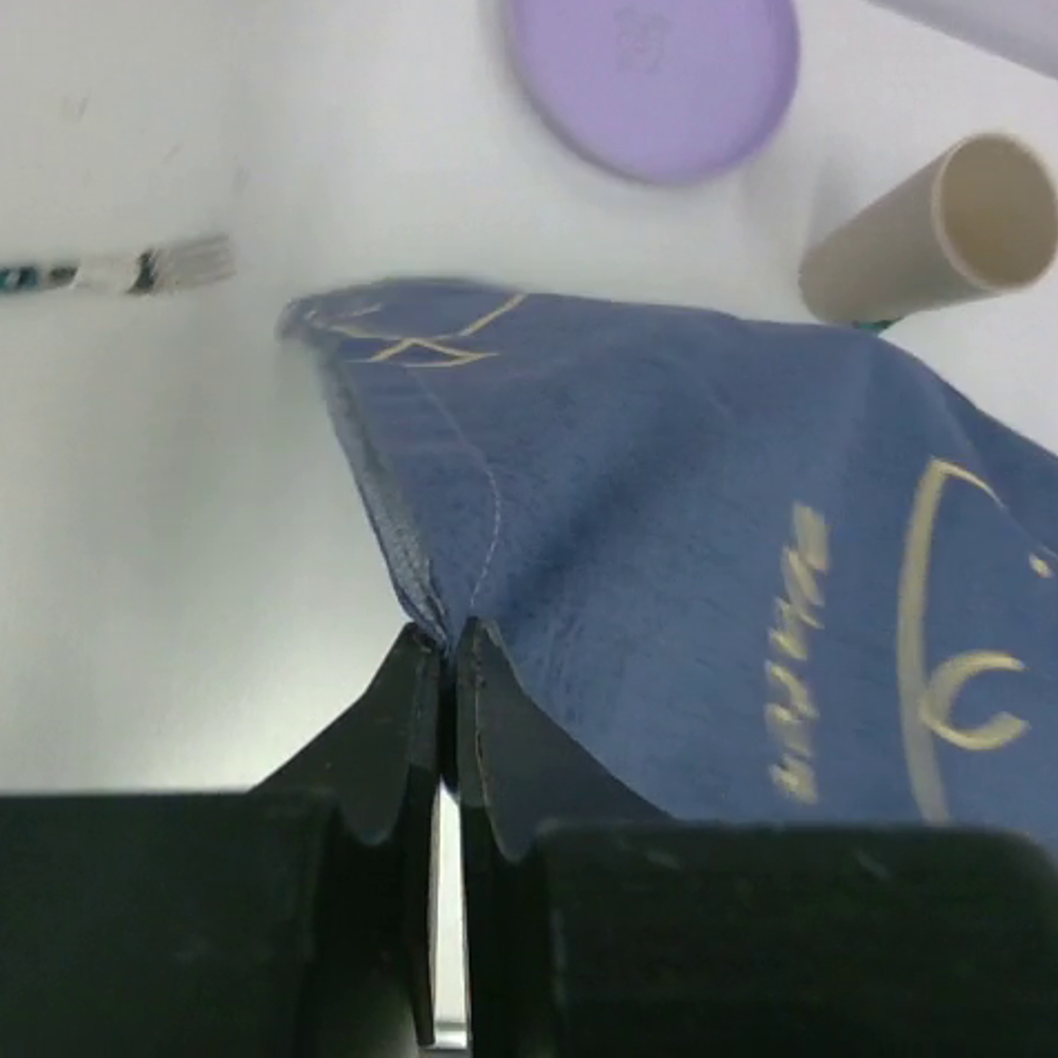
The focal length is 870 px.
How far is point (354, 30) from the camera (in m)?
0.513
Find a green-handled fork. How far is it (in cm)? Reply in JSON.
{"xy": [194, 263], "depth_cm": 48.2}
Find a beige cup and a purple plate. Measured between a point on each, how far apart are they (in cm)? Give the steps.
Beige cup: pixel (970, 230), depth ≈ 49.9 cm
Purple plate: pixel (667, 85), depth ≈ 56.1 cm
Difference across the image ≈ 19.7 cm
Depth difference = 56.1 - 49.9 = 6.2 cm
Total distance = √(difference across the image² + depth difference²) = √(19.7² + 6.2²) = 20.7 cm
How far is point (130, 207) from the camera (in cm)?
47.5
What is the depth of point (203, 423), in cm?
47.8
